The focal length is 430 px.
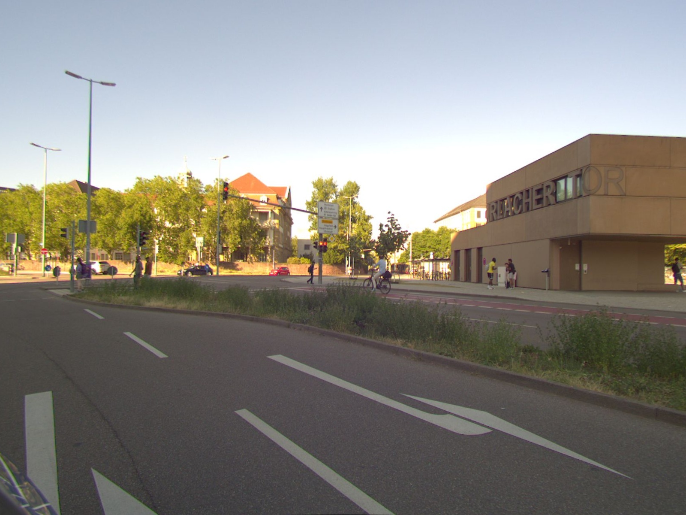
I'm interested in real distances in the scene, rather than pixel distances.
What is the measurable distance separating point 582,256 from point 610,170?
17.6ft

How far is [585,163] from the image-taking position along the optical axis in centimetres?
2057

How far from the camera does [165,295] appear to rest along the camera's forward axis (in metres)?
17.6

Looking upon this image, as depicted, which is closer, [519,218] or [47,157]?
[519,218]

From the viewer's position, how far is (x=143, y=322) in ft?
37.0

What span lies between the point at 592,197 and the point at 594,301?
5.02 m

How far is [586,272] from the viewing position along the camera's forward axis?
2374 cm

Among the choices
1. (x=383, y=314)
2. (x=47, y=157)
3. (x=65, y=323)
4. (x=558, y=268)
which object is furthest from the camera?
(x=47, y=157)

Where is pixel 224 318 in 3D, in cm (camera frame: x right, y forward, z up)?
(-312, 1132, -156)

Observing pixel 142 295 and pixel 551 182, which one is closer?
pixel 142 295

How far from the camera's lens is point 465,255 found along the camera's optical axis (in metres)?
38.1

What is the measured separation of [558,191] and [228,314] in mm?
19809

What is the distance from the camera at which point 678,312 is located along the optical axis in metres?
14.9

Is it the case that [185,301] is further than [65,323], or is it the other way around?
[185,301]

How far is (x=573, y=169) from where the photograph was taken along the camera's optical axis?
71.1 ft

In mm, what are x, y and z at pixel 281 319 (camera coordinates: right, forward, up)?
(-1549, 10686, -1505)

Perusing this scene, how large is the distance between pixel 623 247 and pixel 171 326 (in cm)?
2416

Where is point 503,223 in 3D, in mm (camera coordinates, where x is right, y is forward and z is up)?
(11272, 29989, 2315)

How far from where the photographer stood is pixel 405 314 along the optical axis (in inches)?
314

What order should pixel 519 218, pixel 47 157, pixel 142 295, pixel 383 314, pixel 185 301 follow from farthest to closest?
pixel 47 157 → pixel 519 218 → pixel 142 295 → pixel 185 301 → pixel 383 314

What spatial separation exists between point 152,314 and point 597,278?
74.4 feet

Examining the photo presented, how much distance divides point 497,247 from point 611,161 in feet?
37.2

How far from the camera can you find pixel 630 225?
2026 centimetres
